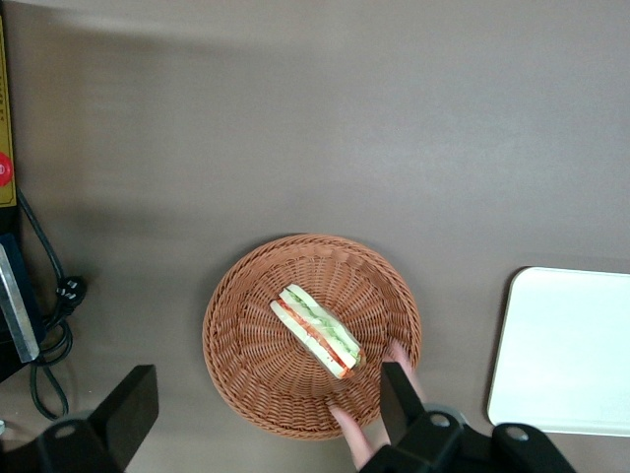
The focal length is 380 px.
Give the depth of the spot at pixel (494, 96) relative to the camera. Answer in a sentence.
Its depth is about 51.4 centimeters.
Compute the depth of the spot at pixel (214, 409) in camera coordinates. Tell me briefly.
58.4 centimeters or so.
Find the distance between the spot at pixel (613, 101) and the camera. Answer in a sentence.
It's about 52.0 centimeters away.
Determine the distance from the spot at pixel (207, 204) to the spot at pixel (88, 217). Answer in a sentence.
I get 16.7 centimeters.
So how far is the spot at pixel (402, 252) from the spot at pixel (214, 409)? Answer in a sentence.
That's roughly 37.2 centimeters.
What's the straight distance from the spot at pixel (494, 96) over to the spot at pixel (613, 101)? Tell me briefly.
Roughly 16.6 centimeters in a straight line.
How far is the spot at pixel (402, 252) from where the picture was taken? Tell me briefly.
Roughly 54.8 centimeters.
